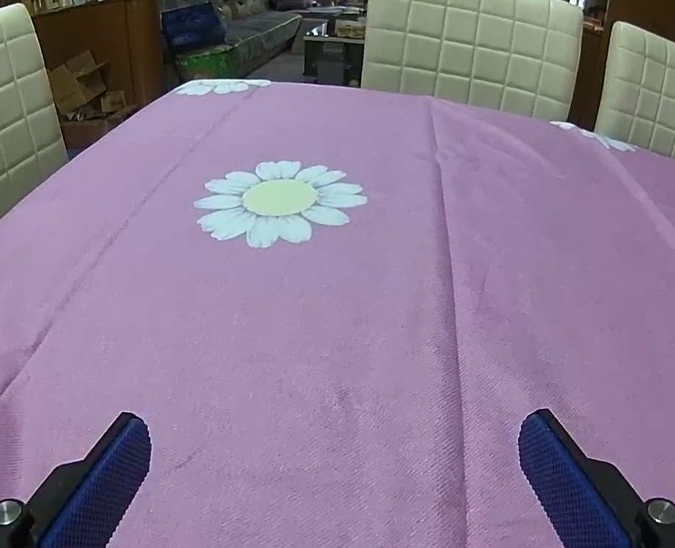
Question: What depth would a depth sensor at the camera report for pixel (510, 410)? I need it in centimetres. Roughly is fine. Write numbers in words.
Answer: twenty-two centimetres

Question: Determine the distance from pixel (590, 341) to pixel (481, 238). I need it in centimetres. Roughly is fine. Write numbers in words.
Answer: twelve centimetres

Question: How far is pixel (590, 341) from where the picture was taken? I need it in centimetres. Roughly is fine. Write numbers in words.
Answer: twenty-six centimetres

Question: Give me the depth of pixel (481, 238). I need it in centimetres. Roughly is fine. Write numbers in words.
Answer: thirty-four centimetres

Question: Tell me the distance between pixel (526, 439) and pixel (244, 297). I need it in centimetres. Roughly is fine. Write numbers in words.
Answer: twenty centimetres

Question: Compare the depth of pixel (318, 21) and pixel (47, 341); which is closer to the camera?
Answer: pixel (47, 341)

